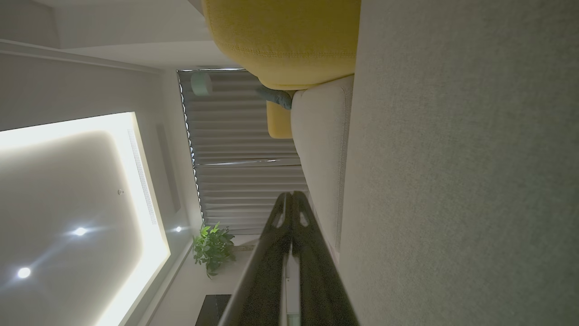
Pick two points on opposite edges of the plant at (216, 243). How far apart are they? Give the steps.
Real span ≈ 72.5 cm
Edge pixels: (195, 262), (229, 233)
Span in the image = √((229 − 195)² + (262 − 233)²) = 45 px
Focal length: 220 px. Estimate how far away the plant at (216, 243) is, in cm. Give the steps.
Distance = focal length × real span / span in the image = 220 × 72.5 / 45 = 354.4 cm
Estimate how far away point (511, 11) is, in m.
0.11
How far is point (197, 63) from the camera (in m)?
2.92
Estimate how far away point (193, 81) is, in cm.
334.0
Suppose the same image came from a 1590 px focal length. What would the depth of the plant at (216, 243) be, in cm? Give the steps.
Distance = focal length × real span / span in the image = 1590 × 72.5 / 45 = 2561.7 cm
